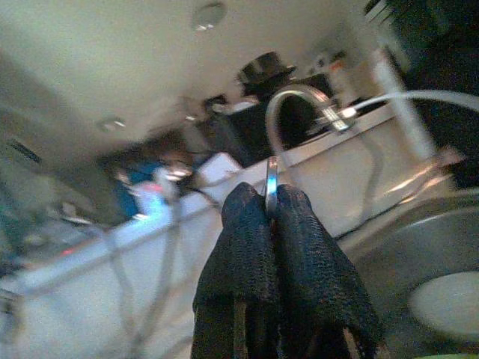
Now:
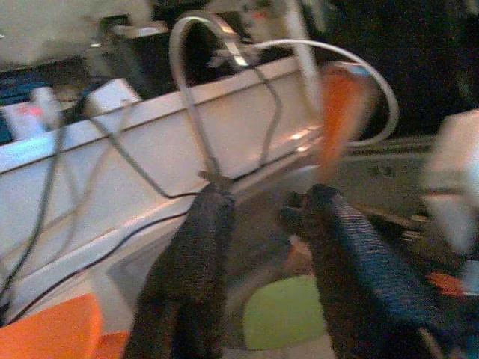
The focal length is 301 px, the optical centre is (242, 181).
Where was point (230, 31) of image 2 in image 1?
[326, 99]
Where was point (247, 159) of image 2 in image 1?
[349, 215]
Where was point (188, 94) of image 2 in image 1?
[284, 158]
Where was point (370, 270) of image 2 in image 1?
on the gripper
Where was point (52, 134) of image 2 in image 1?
[169, 208]
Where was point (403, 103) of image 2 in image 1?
out of view
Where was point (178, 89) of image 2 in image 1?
[274, 154]
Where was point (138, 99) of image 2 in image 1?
[240, 169]
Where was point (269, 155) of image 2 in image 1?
[372, 209]
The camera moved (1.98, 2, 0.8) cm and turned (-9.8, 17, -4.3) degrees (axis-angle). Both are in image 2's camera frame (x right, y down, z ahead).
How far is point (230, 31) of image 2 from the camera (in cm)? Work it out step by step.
Same point in image 1: (326, 99)
Lens distortion: small
With the camera's turn undone = (326, 99) rotated by (9.8, -17, 4.3) degrees = (245, 48)
Disparity in y = 48 − 31 = 17 px
Pixels from centre = 48 − 181 = -133 px
Depth = (focal length × move down − pixels from centre × move ahead) ÷ disparity = (301 × 2 − (-133) × 0.8) ÷ 17 = (602 − (-106.4)) ÷ 17 = 708.4 ÷ 17 = 41.7 cm
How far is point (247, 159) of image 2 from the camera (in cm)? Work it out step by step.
Same point in image 1: (349, 215)
Lens distortion: small
With the camera's turn undone = (349, 215) rotated by (9.8, -17, 4.3) degrees = (254, 167)
Disparity in y = 167 − 159 = 8 px, too small to triangulate
Depth by eye ≈ 73.5 cm
